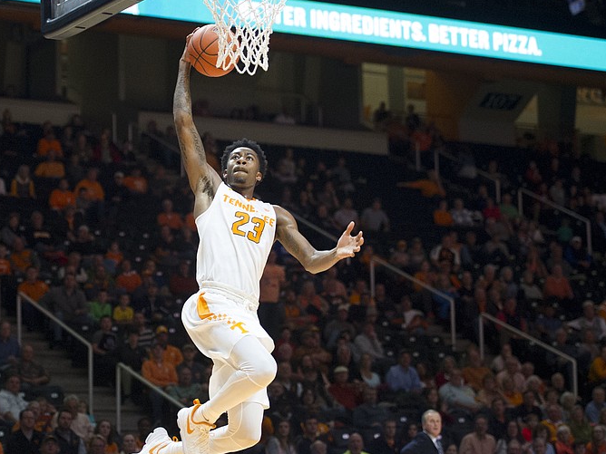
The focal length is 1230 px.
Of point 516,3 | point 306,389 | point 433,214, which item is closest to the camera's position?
point 306,389

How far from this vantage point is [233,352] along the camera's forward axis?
681 cm

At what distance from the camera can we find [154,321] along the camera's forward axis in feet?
51.7

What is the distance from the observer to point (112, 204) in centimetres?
1831

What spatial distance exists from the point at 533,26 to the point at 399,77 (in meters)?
10.9

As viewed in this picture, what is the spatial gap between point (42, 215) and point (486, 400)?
21.7ft

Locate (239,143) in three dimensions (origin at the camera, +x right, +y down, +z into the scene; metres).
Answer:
(-0.37, -0.49, 7.23)

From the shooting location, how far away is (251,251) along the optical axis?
7125mm

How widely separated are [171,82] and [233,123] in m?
1.87

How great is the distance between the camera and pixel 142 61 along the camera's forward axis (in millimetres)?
23977

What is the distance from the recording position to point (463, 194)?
74.6 ft

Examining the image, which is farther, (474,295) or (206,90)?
(206,90)

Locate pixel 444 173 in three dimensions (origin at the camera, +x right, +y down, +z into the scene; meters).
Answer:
(2.71, -1.03, 23.66)

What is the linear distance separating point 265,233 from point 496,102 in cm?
1944

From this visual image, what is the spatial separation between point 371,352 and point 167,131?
7007mm

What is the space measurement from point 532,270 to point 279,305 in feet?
18.2

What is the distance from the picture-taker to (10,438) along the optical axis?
488 inches

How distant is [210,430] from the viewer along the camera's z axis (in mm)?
7287

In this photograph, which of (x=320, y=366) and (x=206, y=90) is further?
(x=206, y=90)

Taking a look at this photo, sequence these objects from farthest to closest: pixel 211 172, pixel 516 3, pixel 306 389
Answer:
pixel 516 3 > pixel 306 389 > pixel 211 172

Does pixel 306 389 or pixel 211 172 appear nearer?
pixel 211 172

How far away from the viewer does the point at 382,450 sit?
1406 cm

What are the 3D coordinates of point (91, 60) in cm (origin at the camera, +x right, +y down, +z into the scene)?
(-409, -322, 2371)
